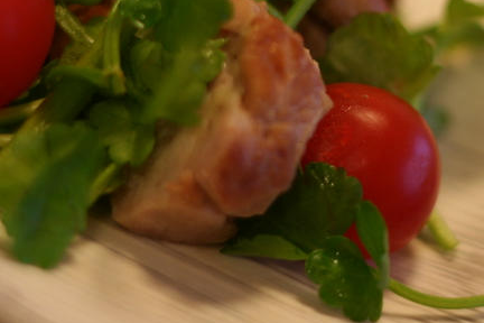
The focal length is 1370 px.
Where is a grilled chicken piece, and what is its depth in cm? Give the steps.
Location: (231, 138)
Edges: (161, 237), (300, 39)
Span in pixels = sqrt((300 - 161)**2 + (237 - 39)**2) = 242 px
Actual span ~ 3.8 cm
Distance from the camera = focal length * actual span / span in pixels = 1370 * 3.8 / 242 = 21.5 cm
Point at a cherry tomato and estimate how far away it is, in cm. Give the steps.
Location: (382, 155)
Edges: (335, 85), (425, 222)
Span in pixels = sqrt((425 - 335)**2 + (222 - 85)**2) = 164 px
Actual span ~ 2.8 cm
Distance from the camera = focal length * actual span / span in pixels = 1370 * 2.8 / 164 = 23.4 cm
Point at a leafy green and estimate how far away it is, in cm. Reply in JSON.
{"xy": [334, 251], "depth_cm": 22.7}
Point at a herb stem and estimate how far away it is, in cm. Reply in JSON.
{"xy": [458, 301], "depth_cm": 23.2}
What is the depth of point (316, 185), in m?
0.227
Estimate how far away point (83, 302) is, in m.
0.210
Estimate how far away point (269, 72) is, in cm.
21.6
